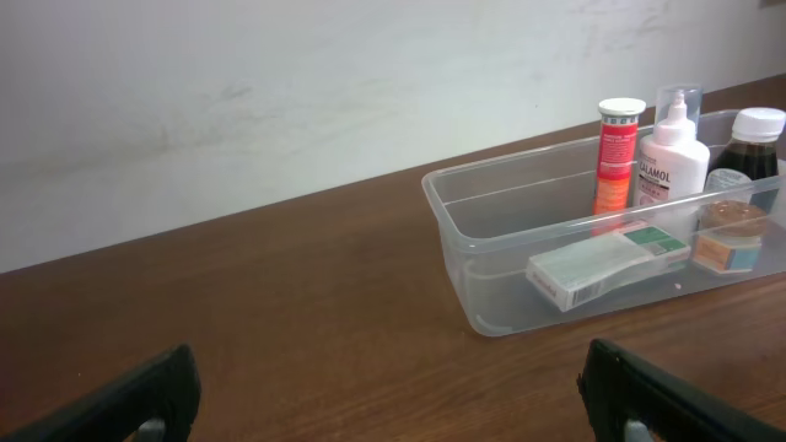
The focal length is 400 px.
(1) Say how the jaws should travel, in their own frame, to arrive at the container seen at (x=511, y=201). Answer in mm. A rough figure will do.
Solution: right by 117, down by 85, forward by 295
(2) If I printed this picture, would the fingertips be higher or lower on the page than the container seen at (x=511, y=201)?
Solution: lower
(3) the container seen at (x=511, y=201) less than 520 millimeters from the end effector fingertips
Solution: yes
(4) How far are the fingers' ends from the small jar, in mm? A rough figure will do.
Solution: 321
